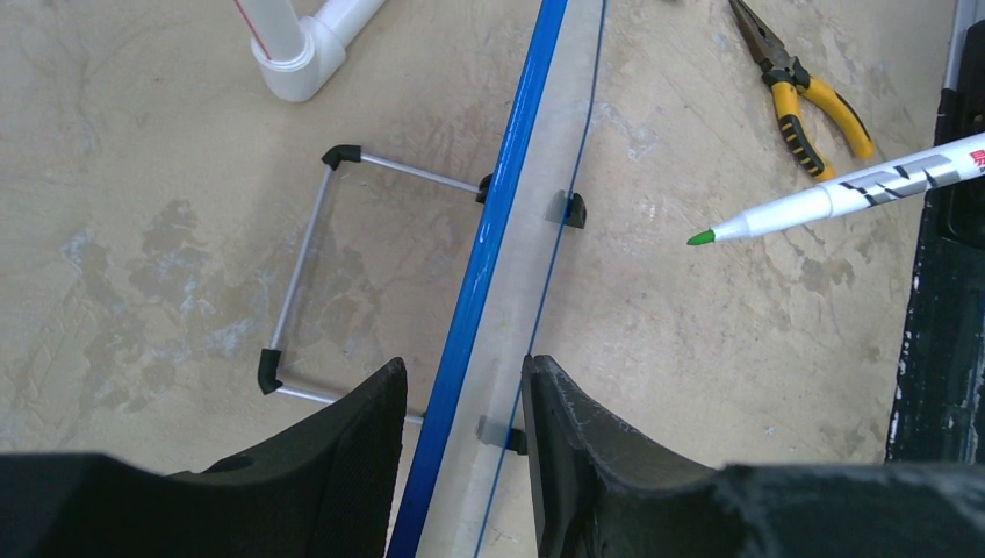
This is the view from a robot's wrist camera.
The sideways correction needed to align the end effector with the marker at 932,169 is 12 cm right.
